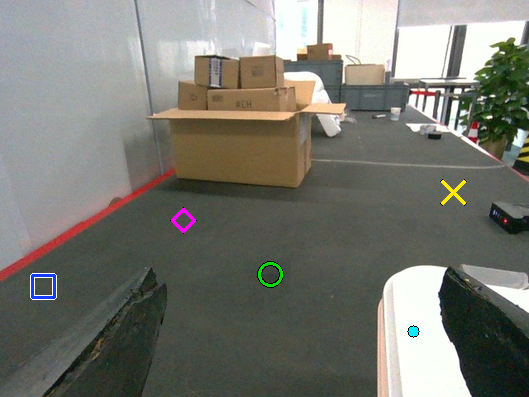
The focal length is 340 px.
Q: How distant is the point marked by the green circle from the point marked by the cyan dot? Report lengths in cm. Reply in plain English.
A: I'd say 39.6 cm.
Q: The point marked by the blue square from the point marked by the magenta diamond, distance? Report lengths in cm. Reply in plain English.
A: They're about 35.6 cm apart.
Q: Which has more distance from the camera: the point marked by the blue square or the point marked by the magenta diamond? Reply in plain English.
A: I'd go with the point marked by the magenta diamond.
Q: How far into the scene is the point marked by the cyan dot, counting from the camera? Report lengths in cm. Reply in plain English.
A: Estimated at 29.8 cm.
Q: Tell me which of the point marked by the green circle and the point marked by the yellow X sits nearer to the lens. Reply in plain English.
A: The point marked by the green circle, I think.
